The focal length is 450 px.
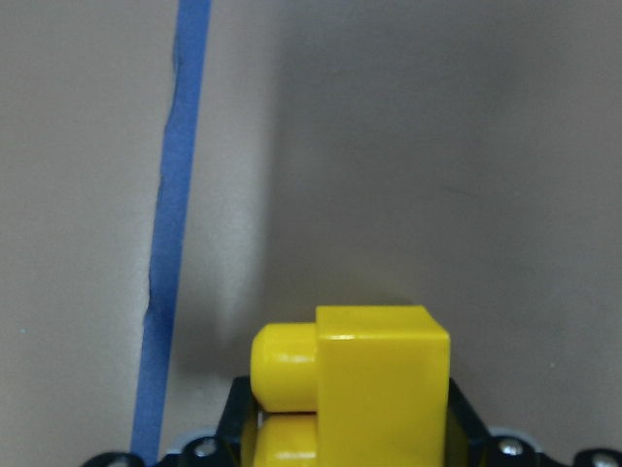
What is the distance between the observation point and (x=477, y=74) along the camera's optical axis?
5.90 inches

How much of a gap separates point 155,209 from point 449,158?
0.10 meters

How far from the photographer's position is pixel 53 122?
146mm

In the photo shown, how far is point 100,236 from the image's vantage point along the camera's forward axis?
151 mm

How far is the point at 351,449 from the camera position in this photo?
12.9 centimetres

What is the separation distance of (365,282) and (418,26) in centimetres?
8.7

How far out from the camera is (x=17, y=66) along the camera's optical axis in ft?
0.47

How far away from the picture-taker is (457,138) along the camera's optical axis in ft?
0.50

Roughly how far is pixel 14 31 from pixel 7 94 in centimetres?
2.0

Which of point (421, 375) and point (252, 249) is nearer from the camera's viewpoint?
point (421, 375)

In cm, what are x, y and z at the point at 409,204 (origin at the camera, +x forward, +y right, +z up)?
(15.4, 3.3, 1.0)

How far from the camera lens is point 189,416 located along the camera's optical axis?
0.523 ft

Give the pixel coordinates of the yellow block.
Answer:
(384, 380)

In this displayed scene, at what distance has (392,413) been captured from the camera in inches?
5.03

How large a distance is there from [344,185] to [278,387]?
0.07m

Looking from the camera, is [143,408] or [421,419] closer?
[421,419]

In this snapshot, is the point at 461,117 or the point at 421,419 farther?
the point at 461,117

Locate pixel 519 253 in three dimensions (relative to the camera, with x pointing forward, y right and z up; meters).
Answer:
(0.158, 0.072, -0.006)
